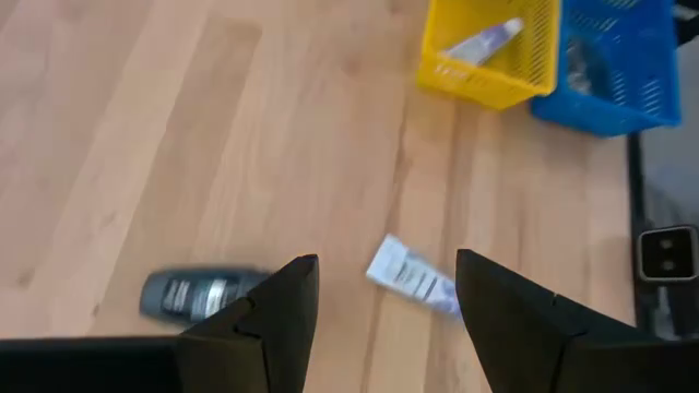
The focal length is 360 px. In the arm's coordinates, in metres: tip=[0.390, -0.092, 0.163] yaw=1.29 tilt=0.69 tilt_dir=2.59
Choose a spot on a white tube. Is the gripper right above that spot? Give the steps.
White tube: pixel (410, 277)
Going straight down, the gripper lands at: (318, 292)
Error right in the picture ≈ 0.067 m
Error up in the picture ≈ 0.011 m
Picture right, in the arm's axes = (cos(yaw), sin(yaw)) = (cos(1.29), sin(1.29)) = (0.277, 0.961)
Picture up, in the arm's axes = (-sin(yaw), cos(yaw)) = (-0.961, 0.277)
Move = error right × picture right + error up × picture up = 0.067 × (0.277, 0.961) + 0.011 × (-0.961, 0.277) = (0.008, 0.067) m
New position = tip + move = (0.390, -0.092) + (0.008, 0.067) = (0.398, -0.025) m
Distance to move = √(0.008² + 0.067²) = 0.067 m
Lined up (within 0.02 m)? 0.067 ≥ 0.02, so no
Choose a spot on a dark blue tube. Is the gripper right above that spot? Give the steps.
Dark blue tube: pixel (202, 294)
Going straight down, the gripper lands at: (318, 292)
Error right in the picture ≈ -0.076 m
Error up in the picture ≈ -0.004 m
Picture right, in the arm's axes = (cos(yaw), sin(yaw)) = (cos(1.29), sin(1.29)) = (0.277, 0.961)
Picture up, in the arm's axes = (-sin(yaw), cos(yaw)) = (-0.961, 0.277)
Move = error right × picture right + error up × picture up = -0.076 × (0.277, 0.961) + (-0.004) × (-0.961, 0.277) = (-0.017, -0.074) m
New position = tip + move = (0.390, -0.092) + (-0.017, -0.074) = (0.373, -0.166) m
Distance to move = √((-0.017)² + (-0.074)²) = 0.076 m
Lined up (within 0.02 m)? 0.076 ≥ 0.02, so no
